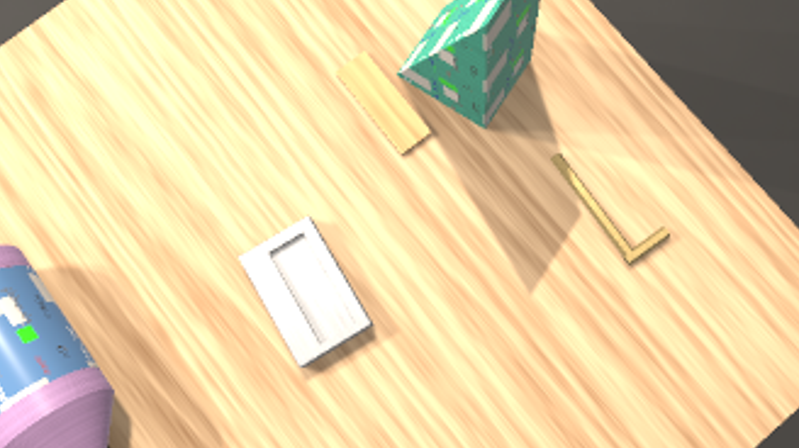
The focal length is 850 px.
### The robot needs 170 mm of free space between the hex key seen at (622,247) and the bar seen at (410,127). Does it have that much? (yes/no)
No.

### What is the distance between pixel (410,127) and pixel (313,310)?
~129 mm.

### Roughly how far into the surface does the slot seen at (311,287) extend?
~5 mm.

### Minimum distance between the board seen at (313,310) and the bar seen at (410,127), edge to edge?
~69 mm.

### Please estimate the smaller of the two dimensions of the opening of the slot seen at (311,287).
~24 mm.

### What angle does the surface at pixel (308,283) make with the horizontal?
~1°.

